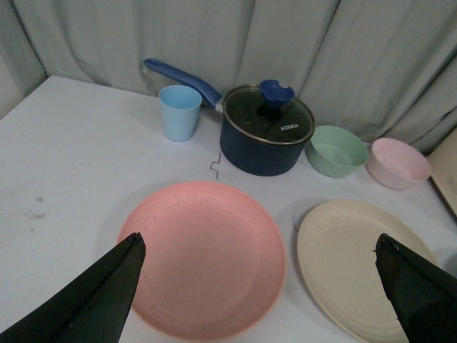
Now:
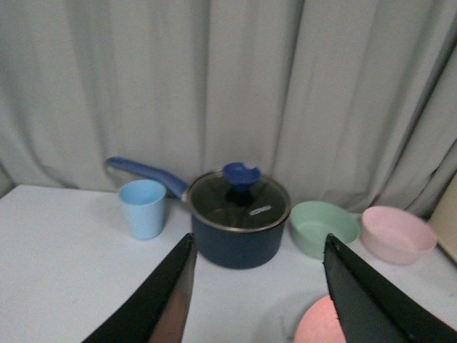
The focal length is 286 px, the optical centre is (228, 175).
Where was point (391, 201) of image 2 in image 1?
[400, 135]
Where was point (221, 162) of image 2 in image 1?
[255, 78]
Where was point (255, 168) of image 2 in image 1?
[289, 88]
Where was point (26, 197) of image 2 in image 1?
[61, 89]
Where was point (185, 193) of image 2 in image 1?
[219, 102]
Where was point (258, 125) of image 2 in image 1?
[298, 44]
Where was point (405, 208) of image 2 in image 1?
[410, 143]
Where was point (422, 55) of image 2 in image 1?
out of view
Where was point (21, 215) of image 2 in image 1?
[61, 105]
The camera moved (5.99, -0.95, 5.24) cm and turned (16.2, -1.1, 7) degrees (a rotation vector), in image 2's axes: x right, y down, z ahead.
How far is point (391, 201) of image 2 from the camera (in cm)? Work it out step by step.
Same point in image 1: (400, 135)
Lens distortion: small
Without the rotation = (400, 135) rotated by (-16.2, 1.1, -7) degrees = (405, 195)
Shift in x = 405 − 391 = 14 px
Pixels from centre = 405 − 228 = 177 px
Depth = (focal length × move right − pixels from centre × move ahead) ÷ shift = (286 × 5.99 − 177 × 5.24) ÷ 14 = (1713.14 − 927.48) ÷ 14 = 785.66 ÷ 14 = 56.1 cm
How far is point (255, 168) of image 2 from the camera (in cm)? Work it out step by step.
Same point in image 1: (289, 88)
Lens distortion: small
Without the rotation = (289, 88) rotated by (-16.2, 1.1, -7) degrees = (286, 164)
Shift in x = 286 − 255 = 31 px
Pixels from centre = 286 − 228 = 58 px
Depth = (focal length × move right − pixels from centre × move ahead) ÷ shift = (286 × 5.99 − 58 × 5.24) ÷ 31 = (1713.14 − 303.92) ÷ 31 = 1409.22 ÷ 31 = 45.5 cm
